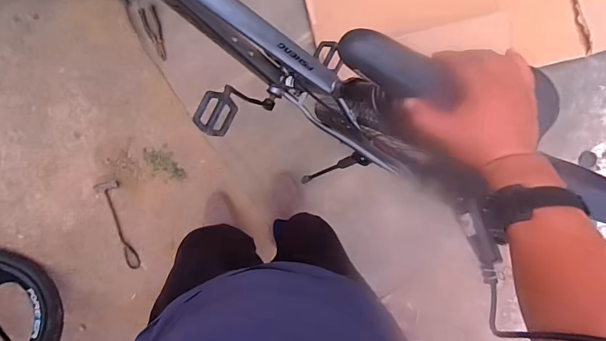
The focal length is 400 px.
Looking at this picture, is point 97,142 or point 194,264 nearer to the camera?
point 194,264

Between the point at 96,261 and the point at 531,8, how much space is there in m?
1.60

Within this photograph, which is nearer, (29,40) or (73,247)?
(29,40)

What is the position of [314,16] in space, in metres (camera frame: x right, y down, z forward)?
(0.029, -0.465, 1.192)

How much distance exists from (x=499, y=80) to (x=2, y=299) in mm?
1452

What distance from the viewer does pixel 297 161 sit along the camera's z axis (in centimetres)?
125.3

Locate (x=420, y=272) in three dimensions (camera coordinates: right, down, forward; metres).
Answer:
(0.375, 0.335, 1.372)

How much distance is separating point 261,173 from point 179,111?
32.4 cm

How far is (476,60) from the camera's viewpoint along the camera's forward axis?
0.44 meters

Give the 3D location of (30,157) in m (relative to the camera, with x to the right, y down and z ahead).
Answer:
(-0.845, -0.042, 1.135)

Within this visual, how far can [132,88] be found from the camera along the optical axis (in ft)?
3.91

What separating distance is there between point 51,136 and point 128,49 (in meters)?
0.36

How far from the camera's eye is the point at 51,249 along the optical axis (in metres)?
1.22

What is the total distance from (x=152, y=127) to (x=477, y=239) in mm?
1041

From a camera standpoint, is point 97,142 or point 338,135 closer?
point 338,135

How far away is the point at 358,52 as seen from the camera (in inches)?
17.38

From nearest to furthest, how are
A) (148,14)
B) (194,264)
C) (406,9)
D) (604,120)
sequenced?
(194,264)
(148,14)
(406,9)
(604,120)

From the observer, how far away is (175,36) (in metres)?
1.15

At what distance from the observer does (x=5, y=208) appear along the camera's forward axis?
3.784ft

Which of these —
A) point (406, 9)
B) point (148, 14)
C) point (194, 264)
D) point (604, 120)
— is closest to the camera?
point (194, 264)

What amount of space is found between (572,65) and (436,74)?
1172 millimetres

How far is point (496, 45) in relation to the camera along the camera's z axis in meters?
1.34

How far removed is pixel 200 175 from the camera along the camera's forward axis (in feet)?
4.13
